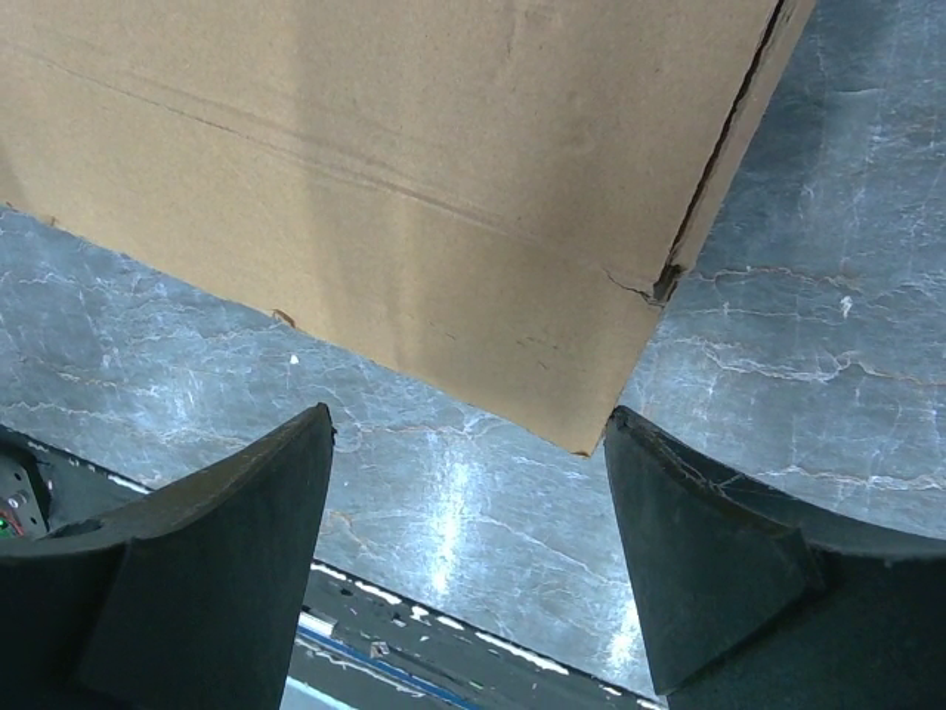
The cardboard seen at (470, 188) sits 2.3 inches from the gripper's fingertips.
